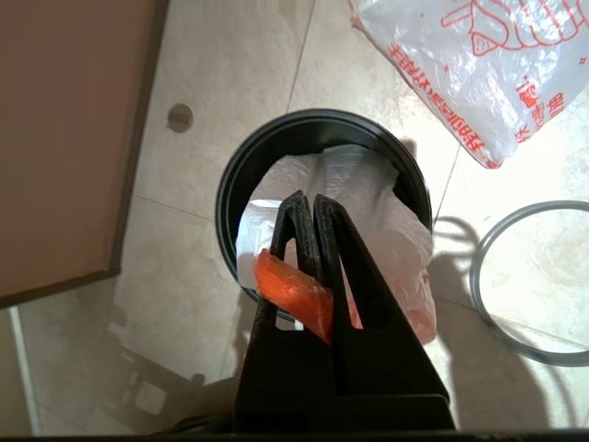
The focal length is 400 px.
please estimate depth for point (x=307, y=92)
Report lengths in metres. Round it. The depth is 0.76 metres.
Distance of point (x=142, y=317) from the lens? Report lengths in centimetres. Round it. About 88 centimetres from the camera.
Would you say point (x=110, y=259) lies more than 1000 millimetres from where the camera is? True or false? false
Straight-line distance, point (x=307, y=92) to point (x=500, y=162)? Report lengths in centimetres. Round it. approx 36 centimetres
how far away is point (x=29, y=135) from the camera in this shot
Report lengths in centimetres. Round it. Somewhere near 61 centimetres.
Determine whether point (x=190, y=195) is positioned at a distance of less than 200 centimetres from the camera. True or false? true
